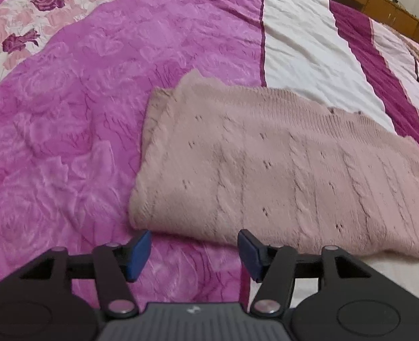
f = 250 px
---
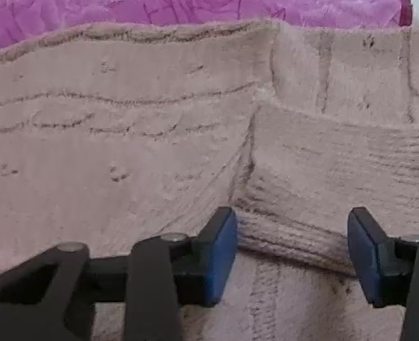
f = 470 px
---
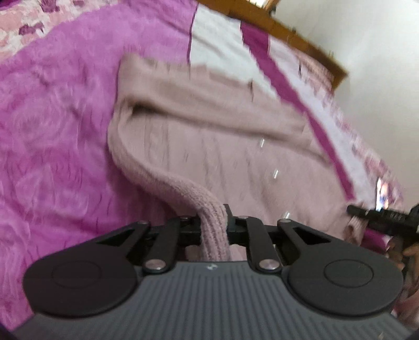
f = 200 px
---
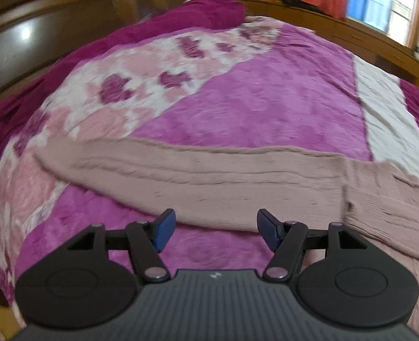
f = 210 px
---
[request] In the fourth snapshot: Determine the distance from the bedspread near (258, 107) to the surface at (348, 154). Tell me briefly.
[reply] Estimated: 8.3 in.
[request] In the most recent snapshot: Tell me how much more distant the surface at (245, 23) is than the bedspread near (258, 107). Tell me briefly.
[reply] by 24.4 in
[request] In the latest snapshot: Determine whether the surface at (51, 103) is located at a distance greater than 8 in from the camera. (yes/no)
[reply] Yes.
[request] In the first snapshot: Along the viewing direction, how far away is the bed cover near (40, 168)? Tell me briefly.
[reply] Close to 8.1 in.
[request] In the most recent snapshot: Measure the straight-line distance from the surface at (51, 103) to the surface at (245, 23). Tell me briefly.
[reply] 46.8 in
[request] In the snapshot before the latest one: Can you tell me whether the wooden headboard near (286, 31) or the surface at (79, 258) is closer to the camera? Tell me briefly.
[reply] The surface at (79, 258) is closest.
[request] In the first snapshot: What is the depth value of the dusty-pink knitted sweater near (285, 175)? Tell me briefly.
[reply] It's about 9.7 in away.
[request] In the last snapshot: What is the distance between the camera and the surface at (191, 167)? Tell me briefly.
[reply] Maybe 10.9 in.
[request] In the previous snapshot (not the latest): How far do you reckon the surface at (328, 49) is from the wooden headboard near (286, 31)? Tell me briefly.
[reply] My estimate is 28.0 in.
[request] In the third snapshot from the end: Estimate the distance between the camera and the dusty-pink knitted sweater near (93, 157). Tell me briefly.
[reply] The dusty-pink knitted sweater near (93, 157) sits about 8.0 in away.
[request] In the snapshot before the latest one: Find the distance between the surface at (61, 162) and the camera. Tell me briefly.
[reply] About 6.2 in from the camera.
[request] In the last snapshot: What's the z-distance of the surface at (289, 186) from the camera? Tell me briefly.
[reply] Its depth is about 10.2 in.
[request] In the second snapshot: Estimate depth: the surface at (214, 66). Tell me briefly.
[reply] Roughly 9.9 in.
